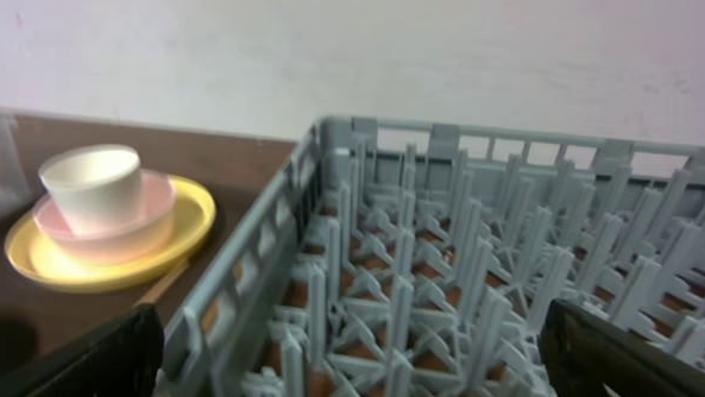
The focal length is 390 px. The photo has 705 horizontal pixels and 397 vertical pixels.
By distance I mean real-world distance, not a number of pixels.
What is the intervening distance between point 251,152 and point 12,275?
32.9 centimetres

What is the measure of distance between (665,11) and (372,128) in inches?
15.56

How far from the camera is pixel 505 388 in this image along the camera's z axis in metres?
0.248

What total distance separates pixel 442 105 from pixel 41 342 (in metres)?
0.533

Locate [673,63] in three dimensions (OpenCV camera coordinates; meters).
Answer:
(0.418, -0.176, 0.505)

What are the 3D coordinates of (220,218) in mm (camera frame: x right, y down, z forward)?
(-149, 22, 433)

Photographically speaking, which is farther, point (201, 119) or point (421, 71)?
point (201, 119)

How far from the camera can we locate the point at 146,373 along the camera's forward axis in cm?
9.1

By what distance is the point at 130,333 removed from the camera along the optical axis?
0.084 m

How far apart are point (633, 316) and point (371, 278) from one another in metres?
0.204

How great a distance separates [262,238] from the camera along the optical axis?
0.286 metres

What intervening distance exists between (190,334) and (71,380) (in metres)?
0.134

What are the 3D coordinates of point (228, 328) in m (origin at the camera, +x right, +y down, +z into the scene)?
(-0.074, 0.078, 0.229)

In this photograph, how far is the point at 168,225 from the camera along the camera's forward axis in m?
0.376

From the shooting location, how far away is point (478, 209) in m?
0.312

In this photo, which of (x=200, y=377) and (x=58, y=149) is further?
(x=58, y=149)

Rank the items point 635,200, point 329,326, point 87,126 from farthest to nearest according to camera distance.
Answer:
point 87,126
point 635,200
point 329,326

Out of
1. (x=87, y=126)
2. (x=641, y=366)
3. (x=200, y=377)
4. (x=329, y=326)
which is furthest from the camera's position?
(x=87, y=126)

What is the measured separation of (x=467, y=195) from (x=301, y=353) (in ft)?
0.759

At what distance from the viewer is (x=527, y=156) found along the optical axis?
446mm

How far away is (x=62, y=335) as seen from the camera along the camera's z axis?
28.8cm

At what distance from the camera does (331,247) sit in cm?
30.5

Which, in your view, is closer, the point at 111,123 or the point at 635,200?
the point at 635,200
